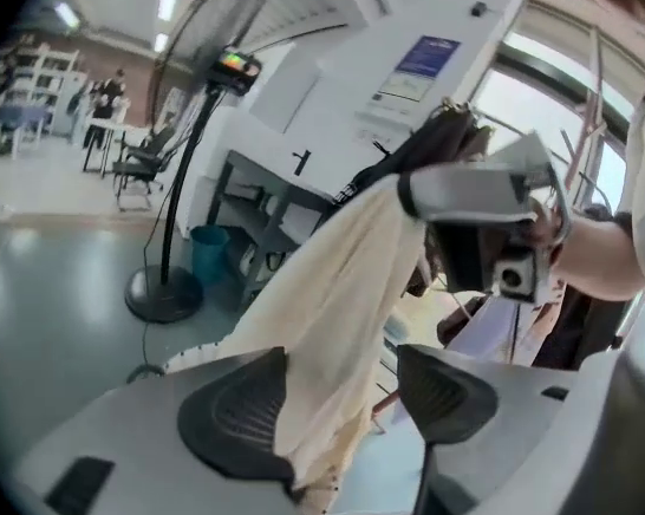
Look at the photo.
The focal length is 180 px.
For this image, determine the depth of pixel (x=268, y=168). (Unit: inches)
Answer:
31 in.
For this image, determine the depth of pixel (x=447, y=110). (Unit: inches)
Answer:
18 in.
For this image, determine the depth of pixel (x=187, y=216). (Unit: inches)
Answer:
46 in.
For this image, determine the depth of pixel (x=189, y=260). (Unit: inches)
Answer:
43 in.
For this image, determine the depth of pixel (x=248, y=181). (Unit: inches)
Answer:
53 in.
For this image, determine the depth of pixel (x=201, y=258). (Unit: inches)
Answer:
35 in.
